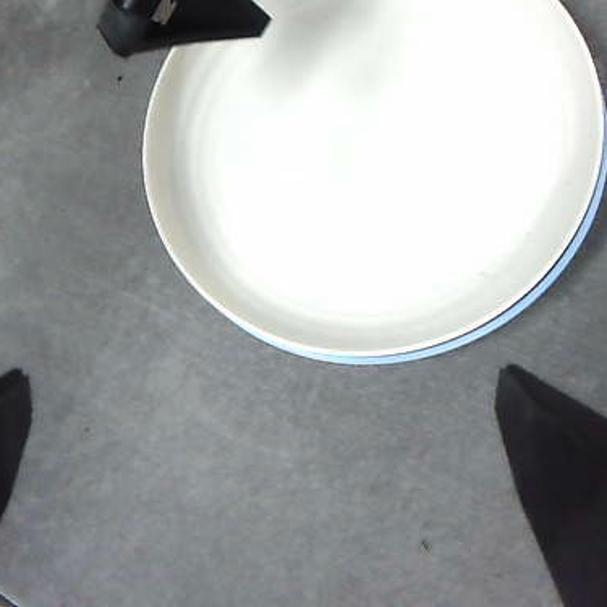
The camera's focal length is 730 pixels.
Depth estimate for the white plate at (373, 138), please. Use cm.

35.5 cm from the camera.

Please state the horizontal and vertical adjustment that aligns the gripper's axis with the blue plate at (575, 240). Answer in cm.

Move the gripper 12.4 cm right and 4.3 cm down.

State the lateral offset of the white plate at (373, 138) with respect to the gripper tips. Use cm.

From here, 5.3 cm right.

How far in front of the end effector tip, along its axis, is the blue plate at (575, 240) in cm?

Looks like 16.5 cm.

